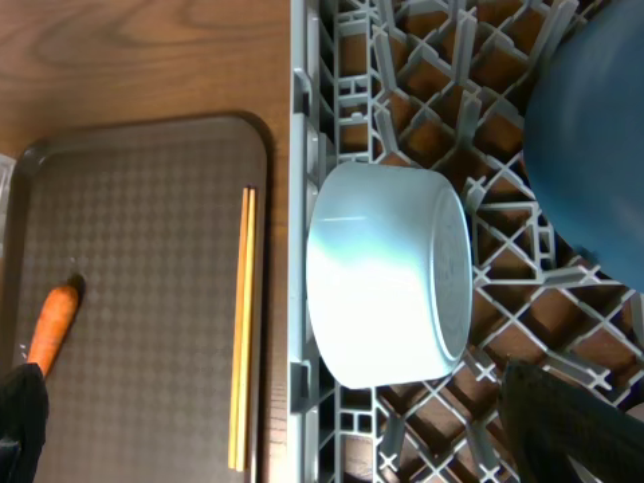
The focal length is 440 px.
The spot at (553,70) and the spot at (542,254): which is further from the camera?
It's the spot at (542,254).
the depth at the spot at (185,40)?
Looks like 42.9 cm.
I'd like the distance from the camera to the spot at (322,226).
The spot at (322,226) sits about 19.0 cm away.
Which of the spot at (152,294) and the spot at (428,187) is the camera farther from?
the spot at (152,294)
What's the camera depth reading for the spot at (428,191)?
19.9 cm.
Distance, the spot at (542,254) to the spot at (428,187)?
The distance is about 16.1 cm.
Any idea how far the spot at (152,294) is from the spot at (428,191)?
Close to 29.7 cm.
